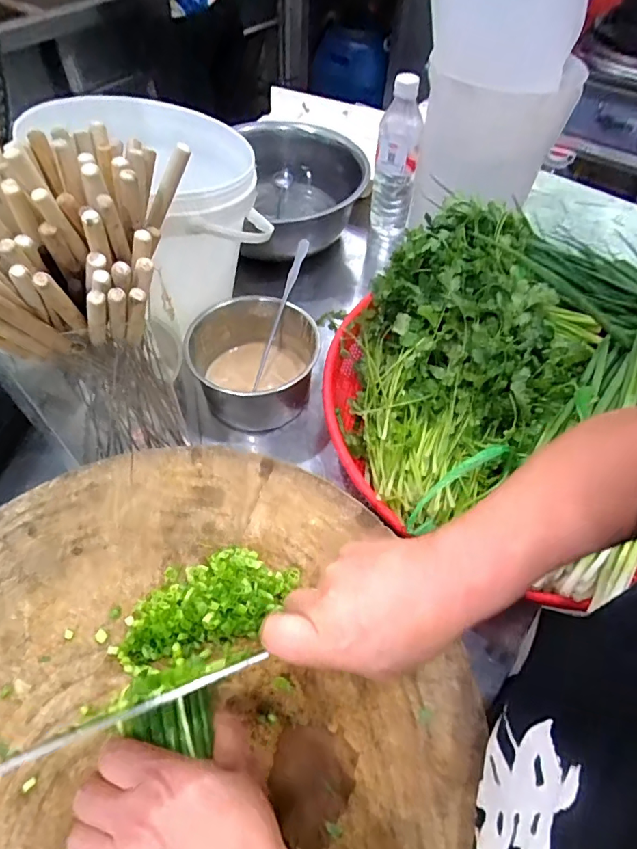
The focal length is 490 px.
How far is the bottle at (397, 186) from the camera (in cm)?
74.7
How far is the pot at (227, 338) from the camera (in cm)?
59.8
